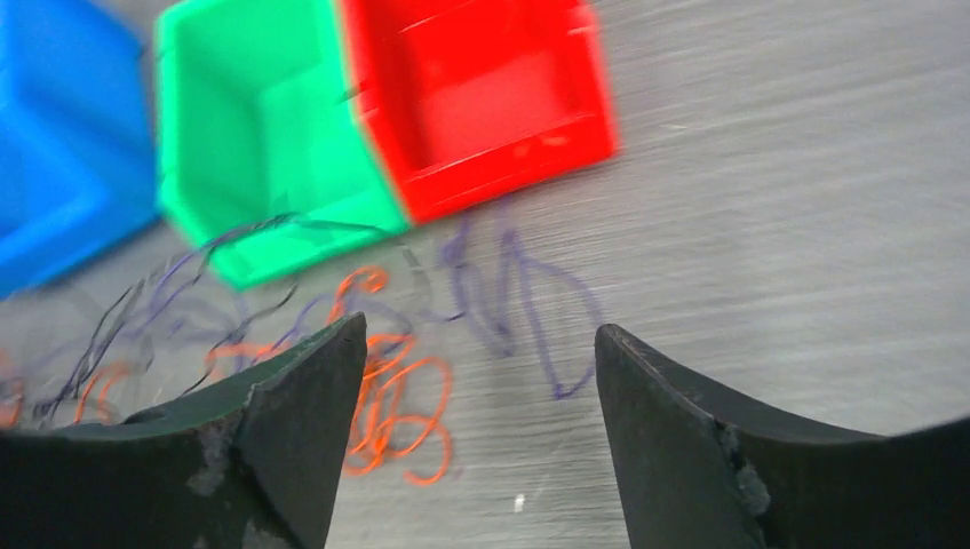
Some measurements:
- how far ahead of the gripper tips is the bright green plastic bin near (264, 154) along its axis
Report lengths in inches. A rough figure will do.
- About 8 in, forward only.
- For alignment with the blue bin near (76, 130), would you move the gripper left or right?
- left
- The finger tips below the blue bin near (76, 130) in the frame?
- Yes.
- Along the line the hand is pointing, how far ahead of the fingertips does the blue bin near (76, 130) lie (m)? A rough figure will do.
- That'd be 0.19 m.
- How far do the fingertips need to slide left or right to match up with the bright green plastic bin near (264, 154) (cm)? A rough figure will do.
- Estimate: 16 cm to the left.
